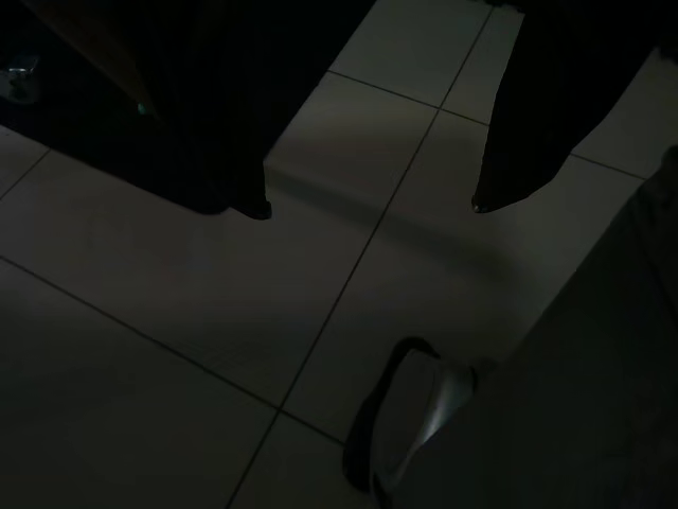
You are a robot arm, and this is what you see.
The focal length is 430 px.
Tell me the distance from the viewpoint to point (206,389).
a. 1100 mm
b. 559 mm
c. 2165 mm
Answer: b.
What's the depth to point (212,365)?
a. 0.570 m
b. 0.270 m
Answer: a.
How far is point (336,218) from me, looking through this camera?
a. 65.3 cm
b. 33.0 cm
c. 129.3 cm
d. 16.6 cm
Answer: a.
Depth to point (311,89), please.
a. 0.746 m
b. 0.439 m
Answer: a.
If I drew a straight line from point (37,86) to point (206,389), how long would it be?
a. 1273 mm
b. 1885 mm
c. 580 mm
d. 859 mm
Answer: c.
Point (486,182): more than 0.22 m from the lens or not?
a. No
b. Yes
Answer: a.
